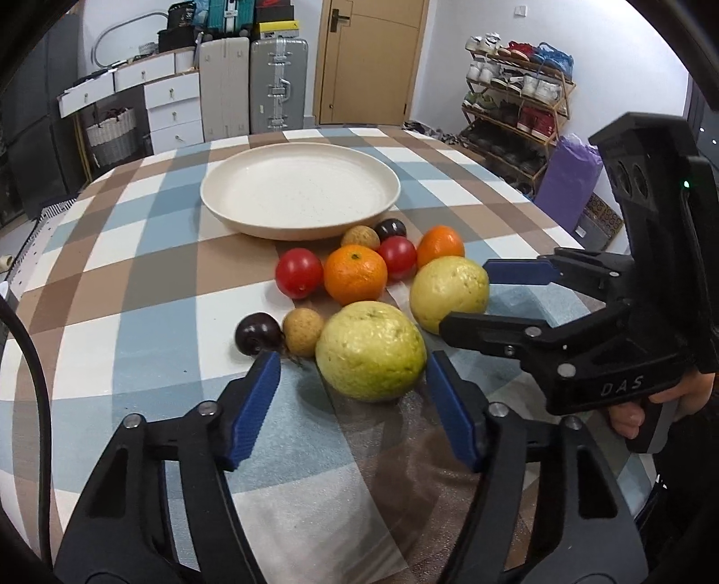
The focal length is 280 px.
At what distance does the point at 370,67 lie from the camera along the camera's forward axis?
7.380ft

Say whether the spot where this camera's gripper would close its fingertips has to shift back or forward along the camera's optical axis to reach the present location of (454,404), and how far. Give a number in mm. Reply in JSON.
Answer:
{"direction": "back", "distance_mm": 50}

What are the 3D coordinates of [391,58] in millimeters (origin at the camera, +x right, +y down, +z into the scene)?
(419, -2387, 2213)

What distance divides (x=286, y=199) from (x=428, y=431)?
0.870 ft

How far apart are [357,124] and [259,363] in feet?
10.358

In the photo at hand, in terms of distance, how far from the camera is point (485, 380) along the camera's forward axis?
164 mm

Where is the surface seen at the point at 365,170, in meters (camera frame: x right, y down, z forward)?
(0.018, -0.150, 0.350)

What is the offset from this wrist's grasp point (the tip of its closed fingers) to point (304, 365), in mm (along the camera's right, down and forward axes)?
(-30, 17, 35)

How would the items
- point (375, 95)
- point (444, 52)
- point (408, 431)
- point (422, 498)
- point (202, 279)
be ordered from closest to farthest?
point (422, 498)
point (408, 431)
point (202, 279)
point (444, 52)
point (375, 95)

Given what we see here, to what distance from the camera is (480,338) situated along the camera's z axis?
5.18 inches

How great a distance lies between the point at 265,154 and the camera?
345 millimetres

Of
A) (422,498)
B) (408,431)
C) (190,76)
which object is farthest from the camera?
(190,76)

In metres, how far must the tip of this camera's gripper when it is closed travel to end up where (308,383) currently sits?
0.046

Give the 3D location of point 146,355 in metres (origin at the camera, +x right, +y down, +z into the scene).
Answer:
(-0.144, 0.051, 0.149)

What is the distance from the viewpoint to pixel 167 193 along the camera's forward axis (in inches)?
11.87

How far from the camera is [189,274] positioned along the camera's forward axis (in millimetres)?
207

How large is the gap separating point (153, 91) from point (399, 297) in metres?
2.351

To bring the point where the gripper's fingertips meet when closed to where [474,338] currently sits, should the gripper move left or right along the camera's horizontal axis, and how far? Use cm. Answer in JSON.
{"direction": "right", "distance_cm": 6.6}

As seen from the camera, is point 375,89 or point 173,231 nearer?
point 173,231

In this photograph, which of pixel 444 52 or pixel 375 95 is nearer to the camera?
pixel 444 52

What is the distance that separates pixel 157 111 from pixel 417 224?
7.544 feet

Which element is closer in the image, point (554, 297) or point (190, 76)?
point (554, 297)

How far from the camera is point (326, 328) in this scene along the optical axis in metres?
0.145

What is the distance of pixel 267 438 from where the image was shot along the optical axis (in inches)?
5.11

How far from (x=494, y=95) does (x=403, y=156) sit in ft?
5.863

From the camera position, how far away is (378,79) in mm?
2375

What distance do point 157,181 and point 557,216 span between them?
5.847 feet
